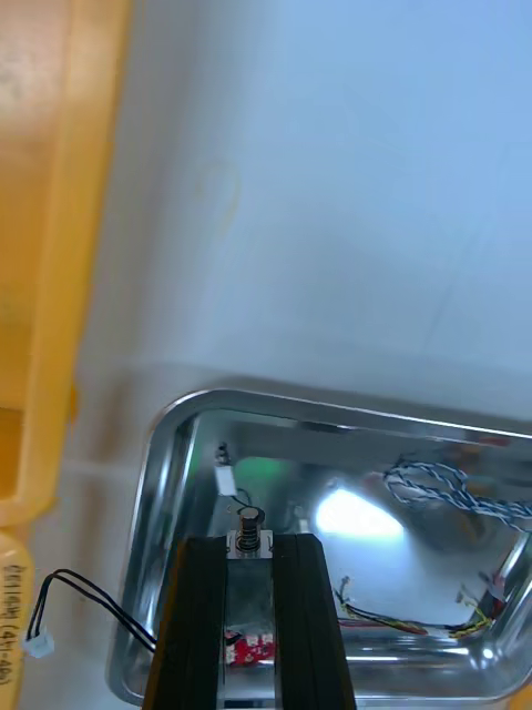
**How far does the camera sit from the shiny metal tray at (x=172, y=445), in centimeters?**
about 24.9 centimeters

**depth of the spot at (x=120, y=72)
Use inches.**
about 5.5 inches

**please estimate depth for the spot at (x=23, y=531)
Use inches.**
about 7.9 inches

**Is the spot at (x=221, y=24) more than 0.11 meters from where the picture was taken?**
yes

